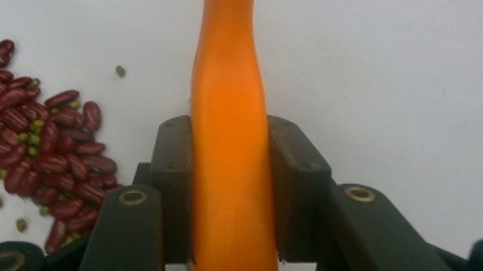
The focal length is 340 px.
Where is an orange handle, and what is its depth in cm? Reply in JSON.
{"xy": [234, 268], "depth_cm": 8.1}
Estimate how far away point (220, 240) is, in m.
0.082
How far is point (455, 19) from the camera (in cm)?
21.4
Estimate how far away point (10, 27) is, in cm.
17.9
